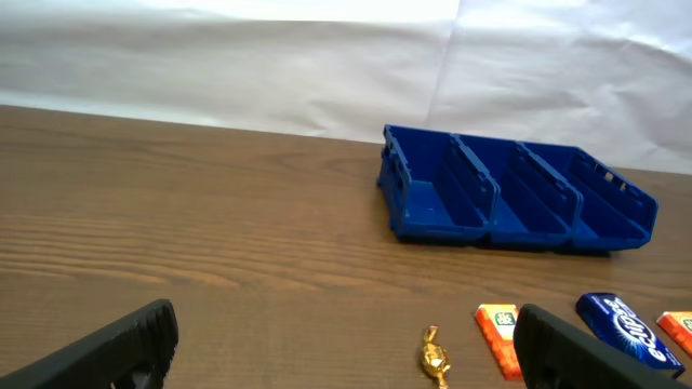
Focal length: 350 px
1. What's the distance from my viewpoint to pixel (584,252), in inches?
Depth: 16.9 inches.
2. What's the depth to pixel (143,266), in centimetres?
Approximately 31.6 centimetres.
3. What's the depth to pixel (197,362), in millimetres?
250 millimetres.
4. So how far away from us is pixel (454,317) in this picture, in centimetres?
Depth: 31.6 centimetres.
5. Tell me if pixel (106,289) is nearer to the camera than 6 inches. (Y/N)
N
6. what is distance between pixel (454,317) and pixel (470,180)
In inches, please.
I get 6.5 inches.
